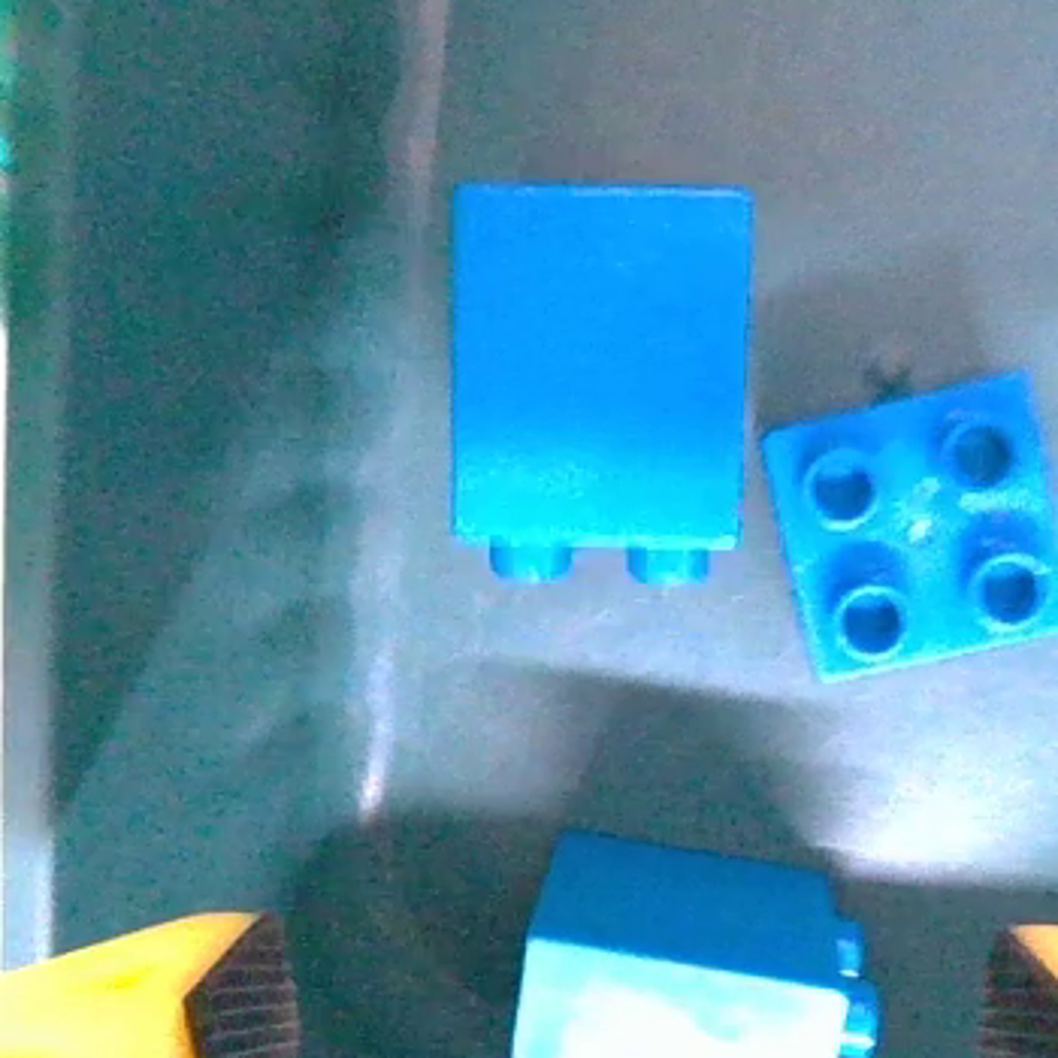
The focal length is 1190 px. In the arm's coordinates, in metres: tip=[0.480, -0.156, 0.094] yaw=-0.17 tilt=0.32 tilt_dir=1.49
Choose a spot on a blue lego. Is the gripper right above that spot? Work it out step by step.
Blue lego: at (696, 996)
Spot straight below the gripper: (652, 719)
Gap right in the picture: about 0.005 m
Gap up in the picture: about -0.024 m
Picture right, in the arm's axes = (cos(yaw), sin(yaw)) = (cos(-0.17), sin(-0.17)) = (0.986, -0.169)
Picture up, in the arm's axes = (-sin(yaw), cos(yaw)) = (0.169, 0.986)
Move = gap right * picture right + gap up * picture up = 0.005 * (0.986, -0.169) + (-0.024) * (0.169, 0.986) = (0.001, -0.025) m
Goal = tip + move = (0.480, -0.156) + (0.001, -0.025) = (0.481, -0.181) m
Length of the move = sqrt(0.001^2 + (-0.025)^2) = 0.025 m
Lined up (within 0.02 m)? 0.025 >= 0.02, so no
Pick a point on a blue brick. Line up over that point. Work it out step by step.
Blue brick: at (911, 503)
Spot straight below the gripper: (652, 719)
Gap right in the picture: about 0.031 m
Gap up in the picture: about 0.033 m
Picture right, in the arm's axes = (cos(yaw), sin(yaw)) = (cos(-0.17), sin(-0.17)) = (0.986, -0.169)
Picture up, in the arm's axes = (-sin(yaw), cos(yaw)) = (0.169, 0.986)
Move = gap right * picture right + gap up * picture up = 0.031 * (0.986, -0.169) + 0.033 * (0.169, 0.986) = (0.036, 0.027) m
Goal = tip + move = (0.480, -0.156) + (0.036, 0.027) = (0.516, -0.129) m
Length of the move = sqrt(0.036^2 + 0.027^2) = 0.045 m
Already lined up (within 0.02 m)? 0.045 >= 0.02, so no
